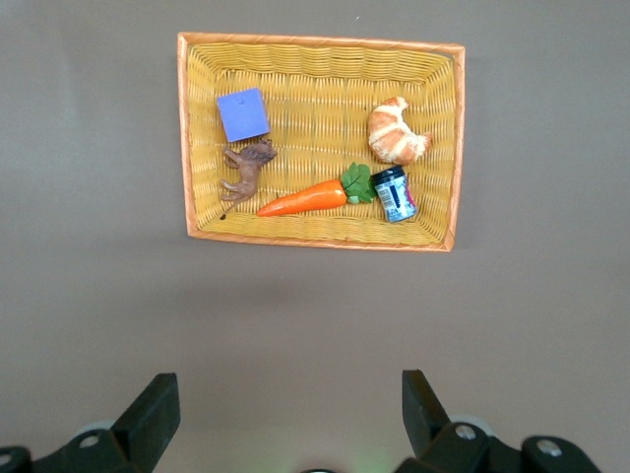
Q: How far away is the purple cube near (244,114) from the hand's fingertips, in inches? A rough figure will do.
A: 17in
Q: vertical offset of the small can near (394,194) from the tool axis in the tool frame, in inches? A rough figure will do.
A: Up by 3in
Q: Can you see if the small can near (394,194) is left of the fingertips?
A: No
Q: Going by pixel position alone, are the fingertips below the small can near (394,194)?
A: Yes
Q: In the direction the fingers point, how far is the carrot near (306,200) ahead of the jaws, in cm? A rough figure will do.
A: 43cm
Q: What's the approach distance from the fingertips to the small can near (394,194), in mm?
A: 407mm
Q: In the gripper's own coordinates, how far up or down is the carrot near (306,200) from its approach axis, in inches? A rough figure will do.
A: Up by 3in
